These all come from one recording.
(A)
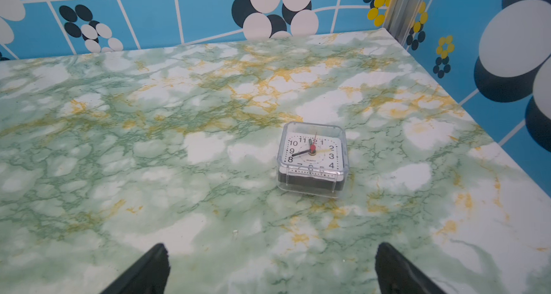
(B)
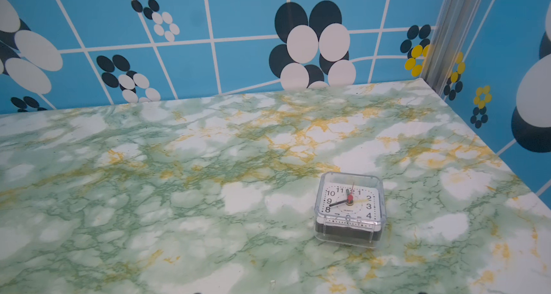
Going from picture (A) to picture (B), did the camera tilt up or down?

up

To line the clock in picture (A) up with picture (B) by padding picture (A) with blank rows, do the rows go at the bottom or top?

top

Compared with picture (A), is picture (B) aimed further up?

yes

